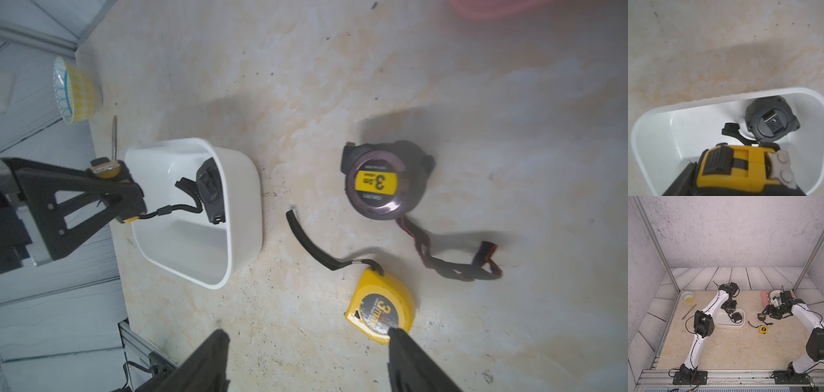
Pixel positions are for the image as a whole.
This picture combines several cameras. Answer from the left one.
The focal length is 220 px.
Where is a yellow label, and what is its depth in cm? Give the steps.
Location: (383, 181)
Edges: (355, 179), (397, 184)
Size in pixels = sqrt((397 - 355)**2 + (184 - 179)**2) = 42 px
True size ~ 3.3 cm
Distance = focal length * true size / size in pixels = 220 * 3.3 / 42 = 17.3 cm
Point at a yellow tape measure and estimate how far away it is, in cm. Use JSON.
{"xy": [382, 309], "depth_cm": 19.8}
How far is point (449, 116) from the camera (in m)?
0.171
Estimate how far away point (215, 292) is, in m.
0.380
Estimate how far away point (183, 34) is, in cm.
31.8
